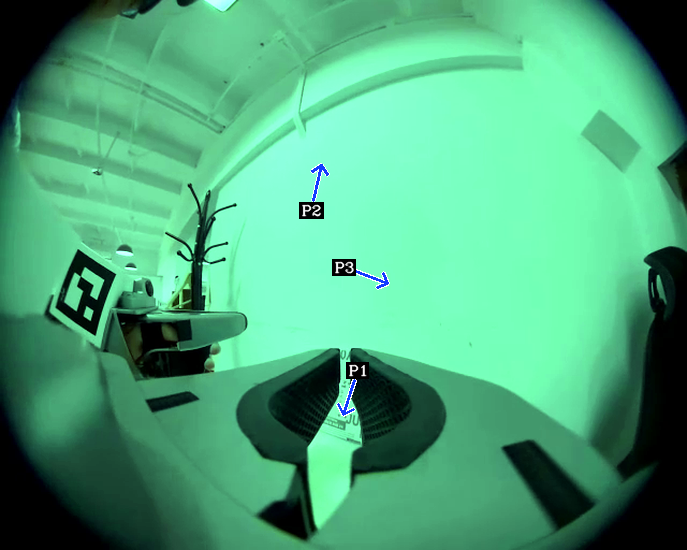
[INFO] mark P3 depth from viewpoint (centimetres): 45.0
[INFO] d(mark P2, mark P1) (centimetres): 87.7
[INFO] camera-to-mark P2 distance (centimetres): 61.5
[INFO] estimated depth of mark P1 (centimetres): 35.8
